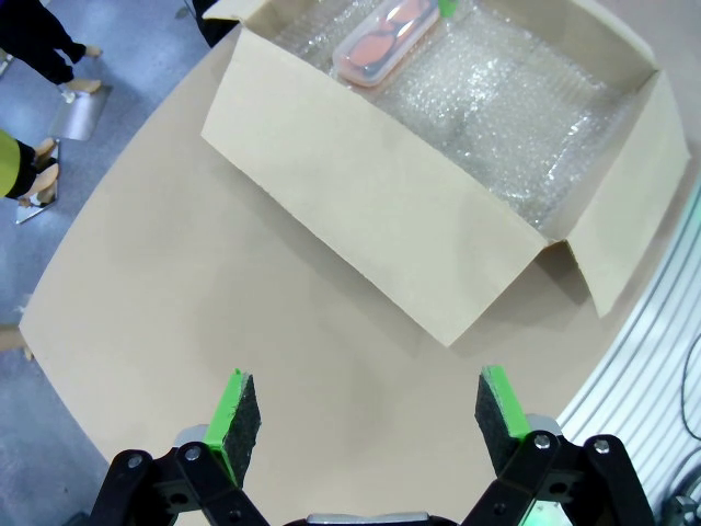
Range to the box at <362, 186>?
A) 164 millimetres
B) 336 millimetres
B
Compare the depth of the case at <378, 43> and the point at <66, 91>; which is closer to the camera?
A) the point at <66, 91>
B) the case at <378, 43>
B
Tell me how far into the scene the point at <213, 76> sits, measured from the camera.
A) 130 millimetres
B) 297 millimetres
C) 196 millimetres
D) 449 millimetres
D
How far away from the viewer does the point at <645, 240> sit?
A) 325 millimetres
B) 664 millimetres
A
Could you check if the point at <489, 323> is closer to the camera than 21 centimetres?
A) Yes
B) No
B
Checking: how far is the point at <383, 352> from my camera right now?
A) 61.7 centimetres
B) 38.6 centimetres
B
